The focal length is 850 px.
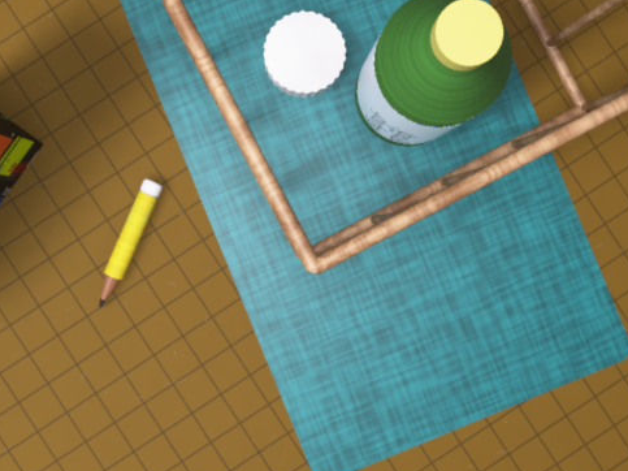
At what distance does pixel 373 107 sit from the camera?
1.611ft

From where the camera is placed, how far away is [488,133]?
558 mm

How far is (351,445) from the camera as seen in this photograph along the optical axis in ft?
1.825

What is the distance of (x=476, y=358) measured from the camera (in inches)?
22.02

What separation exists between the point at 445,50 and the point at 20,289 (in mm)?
322

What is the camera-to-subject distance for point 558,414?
56.3 cm

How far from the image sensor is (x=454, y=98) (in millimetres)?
416

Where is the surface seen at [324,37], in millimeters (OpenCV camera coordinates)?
(7, -125, 533)

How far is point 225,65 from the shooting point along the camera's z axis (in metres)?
0.550

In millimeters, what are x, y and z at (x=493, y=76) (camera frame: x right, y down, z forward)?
(87, -78, 417)

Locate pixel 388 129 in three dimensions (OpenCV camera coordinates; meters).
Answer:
(0.044, -0.063, 0.508)

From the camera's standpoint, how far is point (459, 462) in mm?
560

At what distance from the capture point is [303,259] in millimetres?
400

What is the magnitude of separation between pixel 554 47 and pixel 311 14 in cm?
15.8
